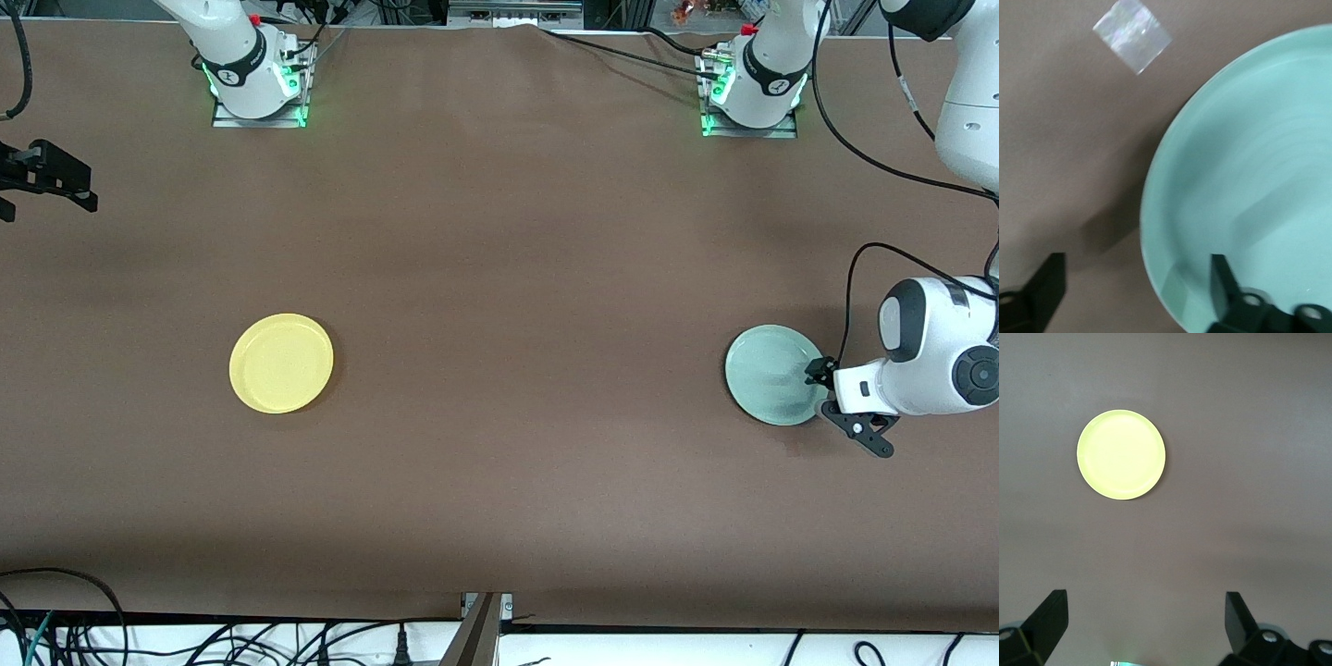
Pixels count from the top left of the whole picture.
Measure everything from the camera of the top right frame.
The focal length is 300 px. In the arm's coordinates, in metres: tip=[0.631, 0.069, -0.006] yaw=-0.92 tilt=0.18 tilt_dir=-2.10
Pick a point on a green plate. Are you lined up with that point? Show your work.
Green plate: pixel (1277, 187)
Spot straight below the gripper: (1138, 263)
Gap right in the picture ≈ 0.077 m
Gap up in the picture ≈ 0.040 m
Picture right, in the arm's axes = (cos(yaw), sin(yaw)) = (cos(-0.92), sin(-0.92)) = (0.606, -0.796)
Picture up, in the arm's axes = (-sin(yaw), cos(yaw)) = (0.796, 0.606)
Move = gap right * picture right + gap up * picture up = 0.077 * (0.606, -0.796) + 0.040 * (0.796, 0.606) = (0.079, -0.037) m
New position = tip + move = (0.631, 0.069) + (0.079, -0.037) = (0.710, 0.032) m
Length of the move = sqrt(0.079^2 + (-0.037)^2) = 0.087 m
Lined up (within 0.02 m)? 0.087 >= 0.02, so no
